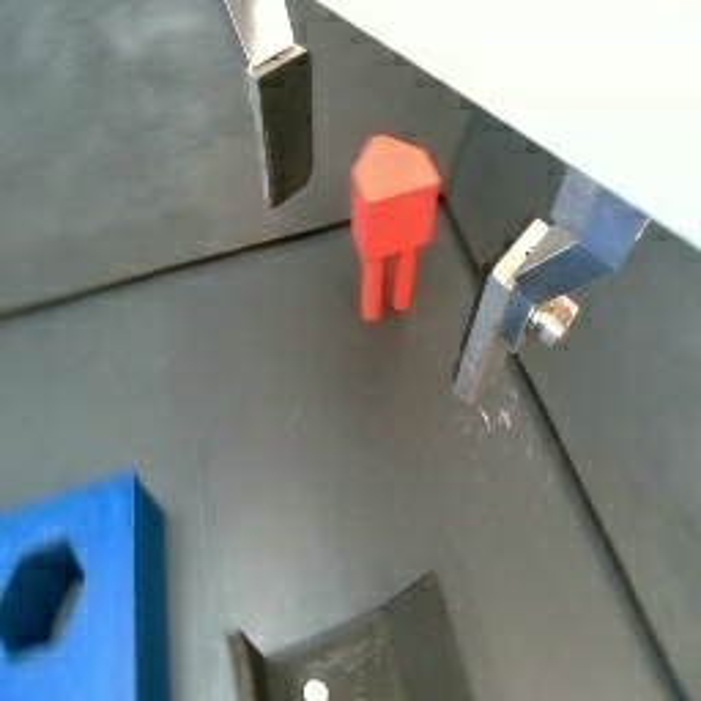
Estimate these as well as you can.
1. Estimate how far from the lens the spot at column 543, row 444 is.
307 millimetres.
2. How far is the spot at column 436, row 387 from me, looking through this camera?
329 millimetres.
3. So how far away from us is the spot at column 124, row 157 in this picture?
353 millimetres.
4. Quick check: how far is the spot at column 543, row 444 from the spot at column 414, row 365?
102 millimetres.
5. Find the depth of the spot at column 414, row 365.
338 millimetres.
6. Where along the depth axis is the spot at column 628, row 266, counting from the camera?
288 millimetres.
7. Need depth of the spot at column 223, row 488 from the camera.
295 millimetres.
